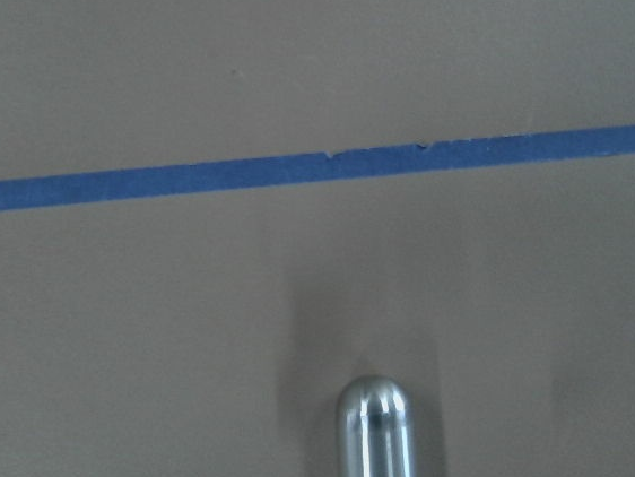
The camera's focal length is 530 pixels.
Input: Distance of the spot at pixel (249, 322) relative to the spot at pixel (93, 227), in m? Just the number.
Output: 0.061
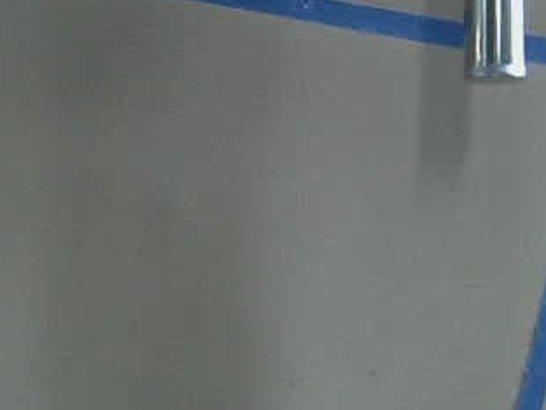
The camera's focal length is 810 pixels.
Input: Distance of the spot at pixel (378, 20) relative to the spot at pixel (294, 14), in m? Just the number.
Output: 0.033
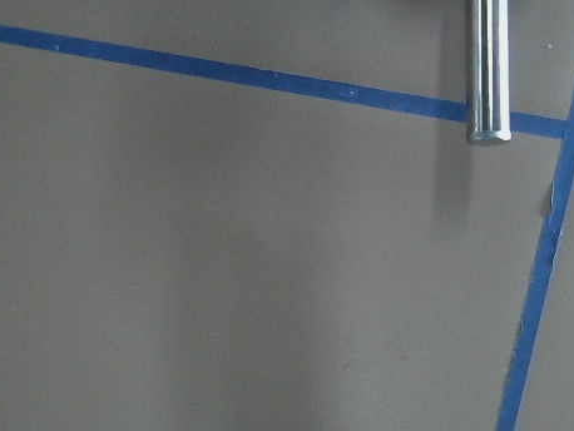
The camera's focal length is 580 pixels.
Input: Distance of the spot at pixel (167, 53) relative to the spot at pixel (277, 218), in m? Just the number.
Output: 0.111
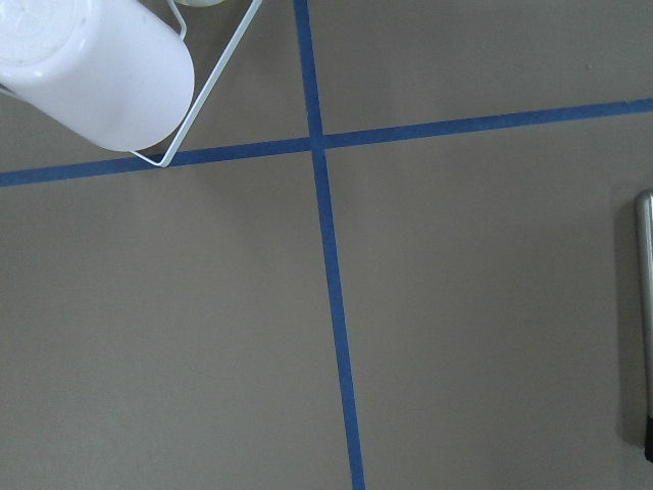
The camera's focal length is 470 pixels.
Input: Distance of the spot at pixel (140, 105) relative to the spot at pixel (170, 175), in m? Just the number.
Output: 0.124
